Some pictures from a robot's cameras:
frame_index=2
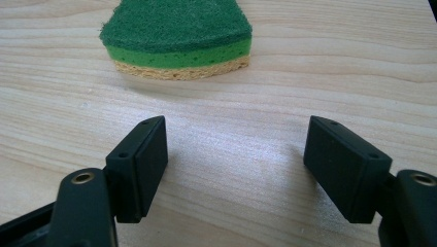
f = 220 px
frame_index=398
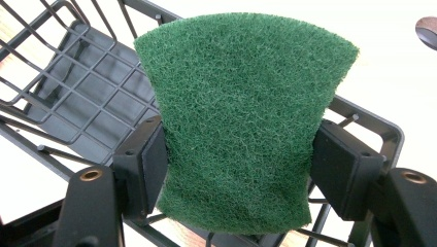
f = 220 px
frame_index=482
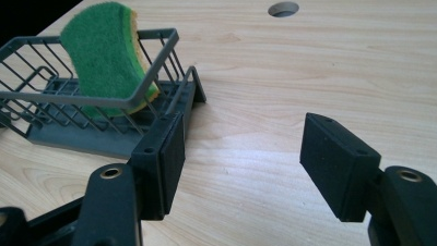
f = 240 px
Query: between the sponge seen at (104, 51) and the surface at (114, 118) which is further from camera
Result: The surface at (114, 118)
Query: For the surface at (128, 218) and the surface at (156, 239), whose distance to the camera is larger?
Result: The surface at (156, 239)
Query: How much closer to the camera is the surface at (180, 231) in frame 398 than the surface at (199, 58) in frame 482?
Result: 185 mm
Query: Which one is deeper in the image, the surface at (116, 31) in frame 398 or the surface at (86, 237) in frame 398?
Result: The surface at (116, 31) in frame 398
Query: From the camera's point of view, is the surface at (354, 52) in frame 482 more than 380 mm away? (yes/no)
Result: No
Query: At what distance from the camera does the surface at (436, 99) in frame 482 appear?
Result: Around 227 mm
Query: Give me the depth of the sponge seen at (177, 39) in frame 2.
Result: Around 109 mm
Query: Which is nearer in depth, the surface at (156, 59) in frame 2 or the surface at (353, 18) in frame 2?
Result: The surface at (156, 59) in frame 2
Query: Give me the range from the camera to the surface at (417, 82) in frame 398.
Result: Around 229 mm
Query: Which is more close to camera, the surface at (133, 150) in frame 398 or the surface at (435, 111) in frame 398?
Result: The surface at (133, 150) in frame 398
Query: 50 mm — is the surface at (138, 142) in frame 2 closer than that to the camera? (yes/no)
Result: No
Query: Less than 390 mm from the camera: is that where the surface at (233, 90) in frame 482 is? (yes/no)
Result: Yes
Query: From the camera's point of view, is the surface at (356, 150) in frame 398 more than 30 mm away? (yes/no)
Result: Yes
